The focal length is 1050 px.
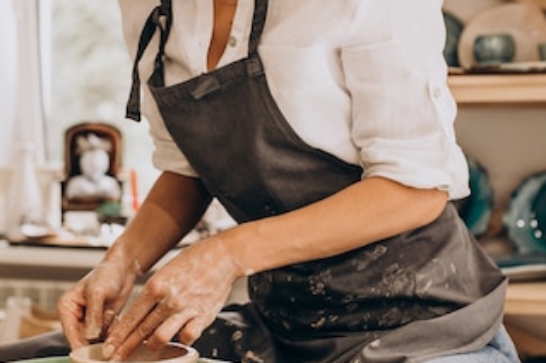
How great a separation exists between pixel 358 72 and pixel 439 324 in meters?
0.36

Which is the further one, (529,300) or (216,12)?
(529,300)

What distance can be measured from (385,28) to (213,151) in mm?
328

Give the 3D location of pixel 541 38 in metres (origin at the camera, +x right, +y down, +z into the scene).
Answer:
(0.68, -0.36, 2.68)

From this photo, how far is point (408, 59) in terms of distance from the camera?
1444 mm

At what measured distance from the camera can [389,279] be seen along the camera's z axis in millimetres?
1499

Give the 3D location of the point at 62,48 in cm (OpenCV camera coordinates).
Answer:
(-74, -47, 364)

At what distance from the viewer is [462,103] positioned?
2.51 m

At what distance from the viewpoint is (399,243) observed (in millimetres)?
1500

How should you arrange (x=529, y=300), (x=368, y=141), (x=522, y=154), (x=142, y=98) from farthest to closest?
1. (x=522, y=154)
2. (x=529, y=300)
3. (x=142, y=98)
4. (x=368, y=141)

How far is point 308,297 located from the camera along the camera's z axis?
1.55 metres

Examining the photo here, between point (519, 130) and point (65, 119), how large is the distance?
5.33 feet

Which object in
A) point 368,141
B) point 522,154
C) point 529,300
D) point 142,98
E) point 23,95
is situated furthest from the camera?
point 23,95

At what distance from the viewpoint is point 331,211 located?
1.42 metres

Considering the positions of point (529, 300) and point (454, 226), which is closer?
point (454, 226)

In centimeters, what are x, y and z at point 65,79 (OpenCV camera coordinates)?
(-73, -36, 365)

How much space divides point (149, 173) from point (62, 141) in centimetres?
39

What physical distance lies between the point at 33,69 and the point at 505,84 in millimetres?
1855

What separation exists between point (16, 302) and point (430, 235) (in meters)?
1.70

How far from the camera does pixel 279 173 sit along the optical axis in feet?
5.00

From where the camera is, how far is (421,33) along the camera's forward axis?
58.0 inches

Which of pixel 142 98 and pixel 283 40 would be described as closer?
pixel 283 40

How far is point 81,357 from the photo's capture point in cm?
131
